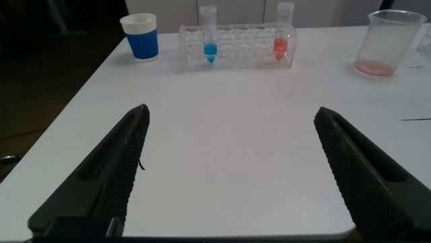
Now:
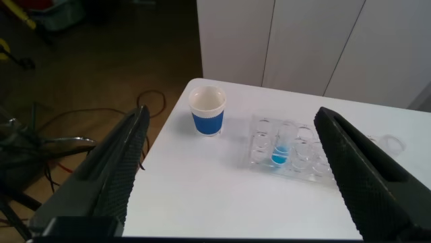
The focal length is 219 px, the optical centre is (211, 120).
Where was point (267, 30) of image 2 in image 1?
[196, 21]
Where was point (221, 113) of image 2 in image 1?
[155, 31]
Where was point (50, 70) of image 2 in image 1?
out of view
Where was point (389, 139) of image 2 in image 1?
[298, 41]
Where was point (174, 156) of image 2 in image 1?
[115, 78]
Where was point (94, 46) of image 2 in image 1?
[20, 76]
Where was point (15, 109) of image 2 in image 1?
out of view
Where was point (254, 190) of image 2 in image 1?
[195, 82]
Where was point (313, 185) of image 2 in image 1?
[245, 71]
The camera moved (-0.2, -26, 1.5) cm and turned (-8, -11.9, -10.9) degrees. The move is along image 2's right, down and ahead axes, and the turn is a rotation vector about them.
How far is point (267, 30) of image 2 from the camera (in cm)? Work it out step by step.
Match in image 1: (196, 21)
Lens distortion: small
Without the rotation = (196, 21) rotated by (8, 11.9, 10.9) degrees = (266, -17)
Parallax in y = -17 - 30 = -47 px
Pixels from centre = -17 - 120 = -137 px
Depth = (focal length · move down - pixels from centre · move ahead) / parallax = (219 · (-26) - (-137) · 1.5) / (-47) = (-5694 - (-205.5)) / (-47) = -5488.5 / (-47) = 116.8 cm
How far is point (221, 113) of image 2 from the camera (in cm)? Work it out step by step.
Match in image 1: (155, 31)
Lens distortion: small
Without the rotation = (155, 31) rotated by (8, 11.9, 10.9) degrees = (221, -10)
Parallax in y = -10 - 113 = -123 px
Pixels from centre = -10 - 120 = -130 px
Depth = (focal length · move down - pixels from centre · move ahead) / parallax = (219 · (-26) - (-130) · 1.5) / (-123) = (-5694 - (-195)) / (-123) = -5499 / (-123) = 44.7 cm
